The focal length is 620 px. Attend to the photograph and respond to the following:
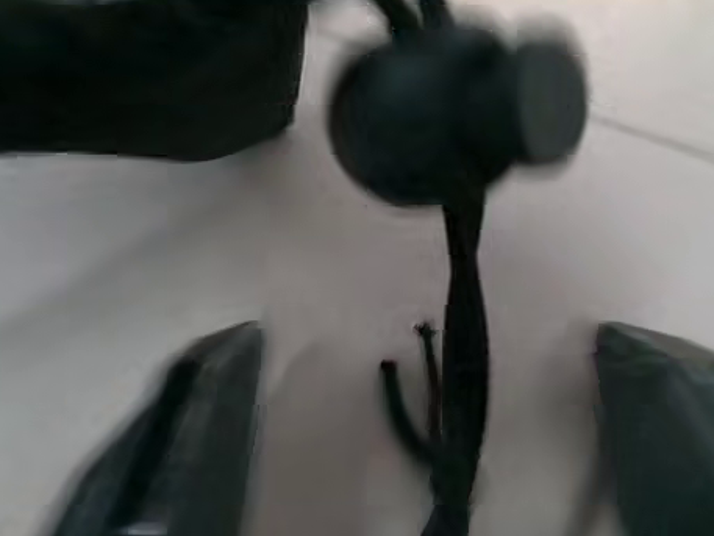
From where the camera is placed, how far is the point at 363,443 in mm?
101

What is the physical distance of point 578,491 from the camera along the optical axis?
9.2 cm

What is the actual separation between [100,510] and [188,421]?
1.3 cm

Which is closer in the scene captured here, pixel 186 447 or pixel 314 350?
pixel 186 447

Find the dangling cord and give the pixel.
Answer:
[458,421]

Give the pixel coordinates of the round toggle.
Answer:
(455, 108)

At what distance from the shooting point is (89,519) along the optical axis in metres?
0.061

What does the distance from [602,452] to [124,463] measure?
0.071 metres

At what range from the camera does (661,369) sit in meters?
0.077

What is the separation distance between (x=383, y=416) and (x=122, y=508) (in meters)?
0.051

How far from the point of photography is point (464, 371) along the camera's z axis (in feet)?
0.296

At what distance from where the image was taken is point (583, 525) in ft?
0.294

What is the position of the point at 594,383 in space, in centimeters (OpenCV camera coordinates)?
(4.0, 1.9, 10.2)

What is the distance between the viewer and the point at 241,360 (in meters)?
0.086

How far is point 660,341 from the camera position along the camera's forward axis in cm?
8.4

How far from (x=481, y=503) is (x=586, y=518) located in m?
0.015

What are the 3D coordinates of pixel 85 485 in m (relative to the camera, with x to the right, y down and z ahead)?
(-0.029, 0.023, 0.064)
